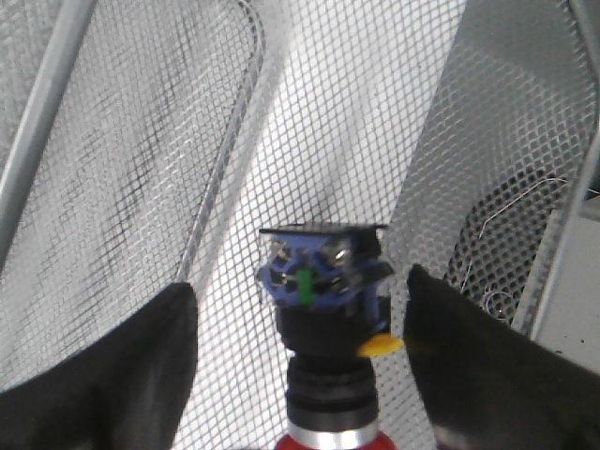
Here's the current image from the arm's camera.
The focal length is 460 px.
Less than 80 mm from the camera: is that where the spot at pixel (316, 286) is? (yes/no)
no
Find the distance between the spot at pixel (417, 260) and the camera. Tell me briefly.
The camera is 260 mm from the spot at pixel (417, 260).
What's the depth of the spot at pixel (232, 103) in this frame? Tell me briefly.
266 mm from the camera.
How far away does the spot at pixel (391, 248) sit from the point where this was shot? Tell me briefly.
Somewhere near 259 mm.
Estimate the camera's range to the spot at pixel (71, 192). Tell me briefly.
It's roughly 267 mm from the lens.
